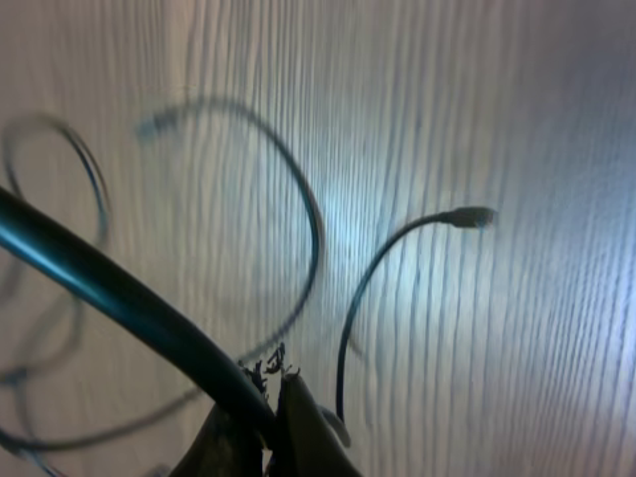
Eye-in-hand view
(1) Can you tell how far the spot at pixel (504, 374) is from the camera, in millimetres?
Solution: Around 313 millimetres.
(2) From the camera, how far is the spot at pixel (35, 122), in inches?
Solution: Around 13.9 inches.
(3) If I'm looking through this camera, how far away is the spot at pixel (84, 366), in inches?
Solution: Around 15.7 inches.
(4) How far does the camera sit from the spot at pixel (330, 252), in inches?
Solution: Around 12.7 inches.
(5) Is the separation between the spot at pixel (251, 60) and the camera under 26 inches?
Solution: Yes.
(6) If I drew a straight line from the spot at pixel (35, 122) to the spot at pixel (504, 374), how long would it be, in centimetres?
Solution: Around 42.9 centimetres.
